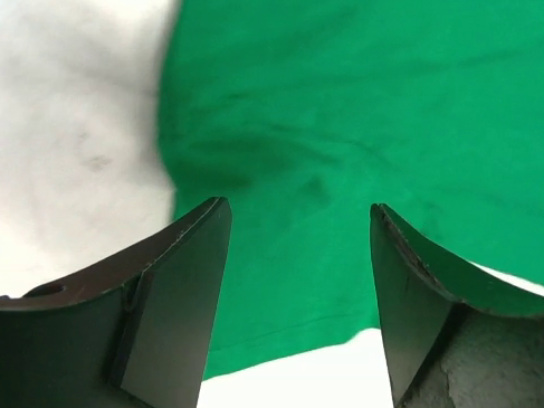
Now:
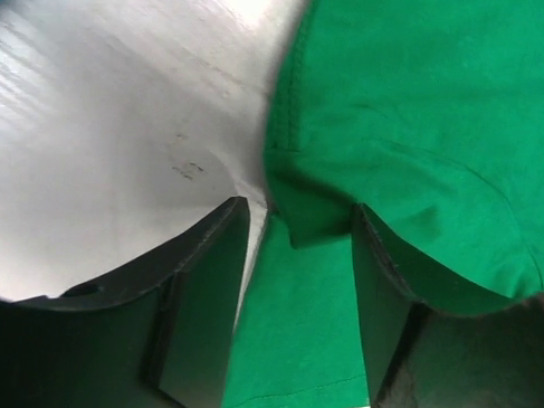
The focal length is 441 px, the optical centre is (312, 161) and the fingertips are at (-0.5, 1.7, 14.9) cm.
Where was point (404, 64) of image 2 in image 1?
[268, 59]
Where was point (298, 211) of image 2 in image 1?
[195, 188]
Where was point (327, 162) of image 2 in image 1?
[211, 145]
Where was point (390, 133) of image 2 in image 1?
[267, 117]
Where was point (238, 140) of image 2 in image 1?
[133, 134]
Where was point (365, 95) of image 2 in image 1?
[236, 88]
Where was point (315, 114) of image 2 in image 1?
[191, 107]
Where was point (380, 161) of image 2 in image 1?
[261, 141]
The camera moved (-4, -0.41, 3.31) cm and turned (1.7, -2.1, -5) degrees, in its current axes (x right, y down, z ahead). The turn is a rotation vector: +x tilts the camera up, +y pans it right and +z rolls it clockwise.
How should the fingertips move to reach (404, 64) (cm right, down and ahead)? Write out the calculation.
In image 1: (268, 59)
Lens distortion: small
With the camera's turn undone = (268, 59) rotated by (-1.7, 2.1, 5) degrees = (293, 70)
Shift in x = 293 - 404 = -111 px
Pixels from centre = 293 - 312 = -19 px
Depth = (focal length * move right - pixels from centre * move ahead) / shift = (441 * (-4) - (-19) * 3.31) / (-111) = (-1764 - (-62.89)) / (-111) = -1701.11 / (-111) = 15.3 cm
Right of the camera = (x - centre x) * depth / focal length = (404 - 312) * 15.3 / 441 = 3.2 cm
Down from the camera = (y - centre y) * depth / focal length = (64 - 161) * 15.3 / 441 = -3.4 cm
From the fingertips = (right, down, depth) - fingertips = (3.2, -3.4, 15.3) - (-0.5, 1.7, 14.9) = (3.7, -5.1, 0.4) cm
If I closed now, would that point be between the fingertips? no
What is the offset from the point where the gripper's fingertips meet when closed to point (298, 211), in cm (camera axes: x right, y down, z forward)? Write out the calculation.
In image 1: (195, 188)
Lens distortion: small
With the camera's turn undone = (195, 188) rotated by (-1.7, 2.1, 5) degrees = (209, 191)
Shift in x = 209 - 298 = -89 px
Pixels from centre = 209 - 312 = -103 px
Depth = (focal length * move right - pixels from centre * move ahead) / shift = (441 * (-4) - (-103) * 3.31) / (-89) = (-1764 - (-340.93)) / (-89) = -1423.07 / (-89) = 16.0 cm
Right of the camera = (x - centre x) * depth / focal length = (298 - 312) * 16.0 / 441 = -0.5 cm
Down from the camera = (y - centre y) * depth / focal length = (211 - 161) * 16.0 / 441 = 1.8 cm
From the fingertips = (right, down, depth) - fingertips = (-0.5, 1.8, 16.0) - (-0.5, 1.7, 14.9) = (0.0, 0.1, 1.1) cm
If I closed now, would that point be between the fingertips? maybe
